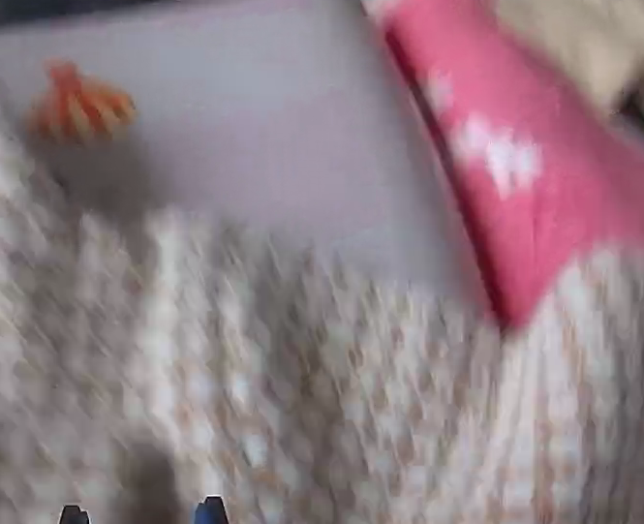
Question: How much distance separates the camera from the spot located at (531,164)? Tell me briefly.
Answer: The camera is 28.4 centimetres from the spot located at (531,164).

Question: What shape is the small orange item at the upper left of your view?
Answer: It is roughly fan-shaped, narrow at the top and spreading out at the bottom.

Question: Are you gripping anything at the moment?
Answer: Nothing can be seen held between the two gripper tips at the bottom edge, though they are in front of the tan-and-white fabric and it's unclear whether they touch it.

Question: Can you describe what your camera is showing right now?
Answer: The blurry picture shows a textured tan-and-white fabric in front of a flat, pale grey surface with a small orange item on it, and pink material with white markings to the right.

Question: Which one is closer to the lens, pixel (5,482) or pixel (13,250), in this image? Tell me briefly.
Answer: Pixel (5,482), it seems.

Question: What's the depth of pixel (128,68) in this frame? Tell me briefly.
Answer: That's 32.4 centimetres.

